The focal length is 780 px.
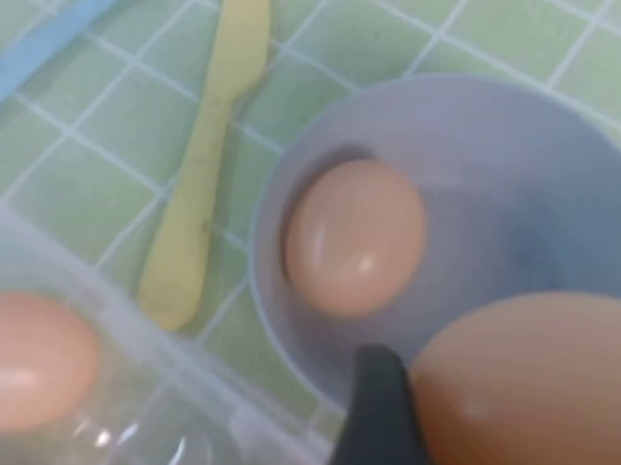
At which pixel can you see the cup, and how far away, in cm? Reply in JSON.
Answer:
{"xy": [544, 195], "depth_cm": 27.0}

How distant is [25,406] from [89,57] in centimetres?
16.6

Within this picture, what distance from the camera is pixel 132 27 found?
1.130 feet

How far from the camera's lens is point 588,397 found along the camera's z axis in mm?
102

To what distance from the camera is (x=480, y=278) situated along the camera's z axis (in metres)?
0.276

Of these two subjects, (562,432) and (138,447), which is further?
(138,447)

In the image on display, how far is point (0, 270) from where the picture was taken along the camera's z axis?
29.4 cm

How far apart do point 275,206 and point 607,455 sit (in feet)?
0.538

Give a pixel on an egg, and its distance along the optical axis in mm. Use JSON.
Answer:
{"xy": [557, 416], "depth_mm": 101}

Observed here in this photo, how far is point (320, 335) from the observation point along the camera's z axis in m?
0.264

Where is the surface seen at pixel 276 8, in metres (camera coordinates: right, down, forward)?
(-0.015, -0.098, 0.343)

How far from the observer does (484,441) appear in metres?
0.103

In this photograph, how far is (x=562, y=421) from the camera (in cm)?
10.1

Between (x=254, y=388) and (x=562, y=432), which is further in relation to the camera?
(x=254, y=388)

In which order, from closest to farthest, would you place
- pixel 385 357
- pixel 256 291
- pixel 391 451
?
pixel 391 451, pixel 385 357, pixel 256 291

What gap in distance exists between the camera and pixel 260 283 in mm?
240

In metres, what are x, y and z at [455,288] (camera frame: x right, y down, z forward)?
(0.051, 0.020, 0.276)

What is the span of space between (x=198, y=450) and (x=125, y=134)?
0.442 feet
